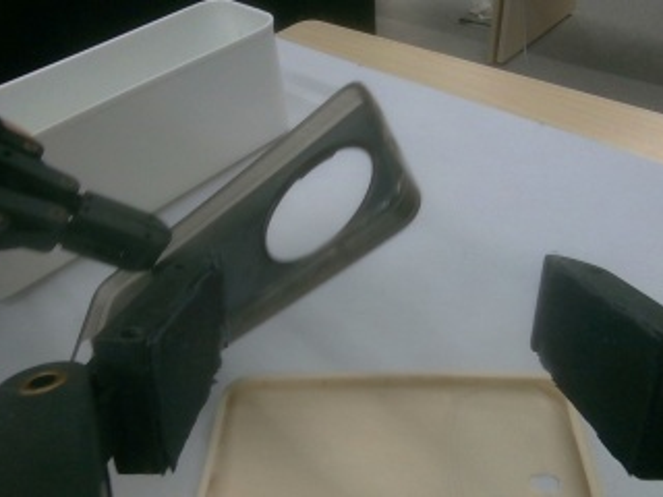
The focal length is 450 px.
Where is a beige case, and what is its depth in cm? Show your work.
Position in the image: (363, 435)
Edges: (214, 436), (583, 436)
Span in pixels = 583 - 214 = 369 px
Physical span: about 17.0 cm
Distance from the camera = focal length * physical span / span in pixels = 450 * 17.0 / 369 = 20.7 cm
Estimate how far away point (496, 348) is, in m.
0.234
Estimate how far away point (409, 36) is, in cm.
202.3
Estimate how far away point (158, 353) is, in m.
0.066
